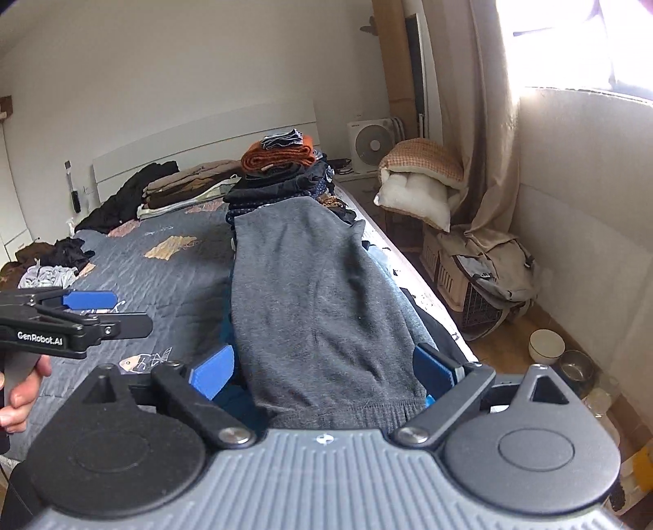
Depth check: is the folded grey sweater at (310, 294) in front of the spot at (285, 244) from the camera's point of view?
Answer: Yes.
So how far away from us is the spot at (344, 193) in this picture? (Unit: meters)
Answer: 1.416
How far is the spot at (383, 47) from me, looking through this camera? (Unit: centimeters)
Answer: 152.9
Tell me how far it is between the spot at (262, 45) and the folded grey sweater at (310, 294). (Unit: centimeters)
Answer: 200.8
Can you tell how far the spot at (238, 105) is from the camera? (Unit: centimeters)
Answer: 175.4
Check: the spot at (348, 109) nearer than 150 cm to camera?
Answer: No.
